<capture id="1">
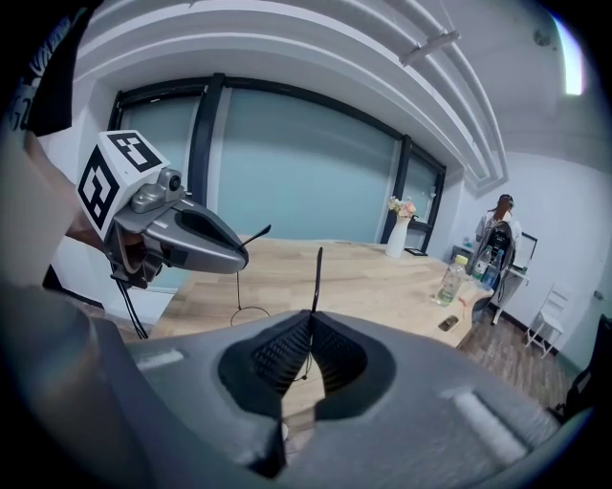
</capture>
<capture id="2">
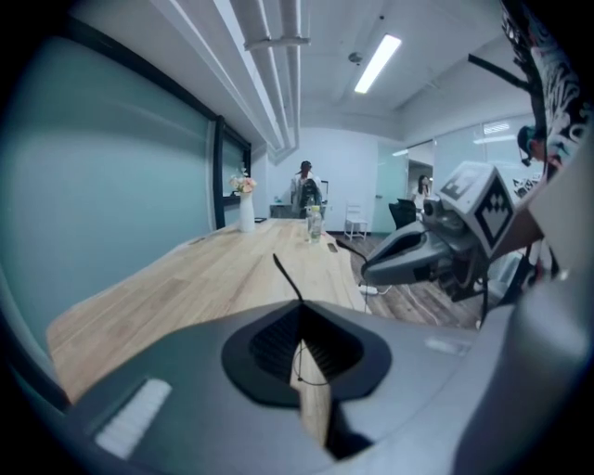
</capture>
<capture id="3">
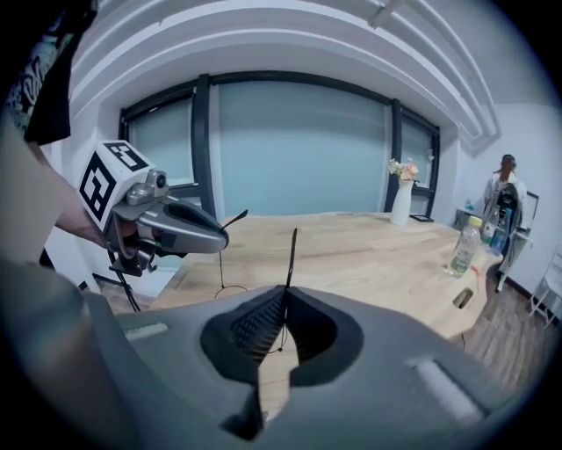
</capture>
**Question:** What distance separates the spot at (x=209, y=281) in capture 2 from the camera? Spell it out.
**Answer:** thirty-four centimetres

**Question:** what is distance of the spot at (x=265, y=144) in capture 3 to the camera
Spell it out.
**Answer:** ninety-two centimetres

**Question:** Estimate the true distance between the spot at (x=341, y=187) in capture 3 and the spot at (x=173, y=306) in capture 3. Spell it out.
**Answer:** one hundred twenty-five centimetres

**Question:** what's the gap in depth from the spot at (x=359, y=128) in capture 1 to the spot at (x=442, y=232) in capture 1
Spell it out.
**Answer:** forty-six centimetres

